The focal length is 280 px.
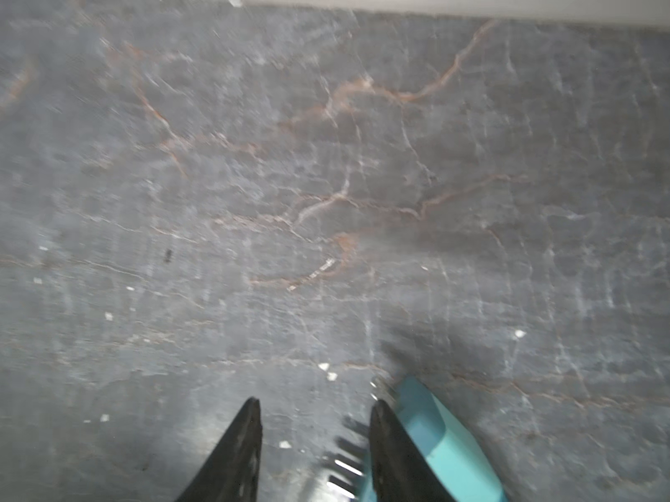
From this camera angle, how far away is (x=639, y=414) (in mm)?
153

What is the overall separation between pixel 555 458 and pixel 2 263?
1.326 feet

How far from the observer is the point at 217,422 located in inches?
7.19

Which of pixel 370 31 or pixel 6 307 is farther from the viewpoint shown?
pixel 6 307

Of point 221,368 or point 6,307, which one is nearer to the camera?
point 221,368

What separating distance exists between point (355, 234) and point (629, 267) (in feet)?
0.464

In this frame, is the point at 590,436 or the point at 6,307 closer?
the point at 590,436

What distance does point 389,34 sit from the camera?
176 millimetres

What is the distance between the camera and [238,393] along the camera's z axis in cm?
18.1

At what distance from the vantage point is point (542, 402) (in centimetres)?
15.9

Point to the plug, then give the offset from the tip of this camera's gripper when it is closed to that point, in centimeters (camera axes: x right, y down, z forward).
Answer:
(432, 426), offset (5.0, 2.2, 3.3)

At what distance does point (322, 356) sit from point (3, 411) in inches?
10.55

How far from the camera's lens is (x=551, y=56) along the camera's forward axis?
0.538 ft

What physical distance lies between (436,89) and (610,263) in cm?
12.8

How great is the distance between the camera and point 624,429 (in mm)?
154

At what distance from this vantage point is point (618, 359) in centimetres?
15.5

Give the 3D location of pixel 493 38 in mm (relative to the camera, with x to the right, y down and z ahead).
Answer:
(90, -114, 168)

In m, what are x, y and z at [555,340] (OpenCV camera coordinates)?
(0.117, 0.045, 0.159)
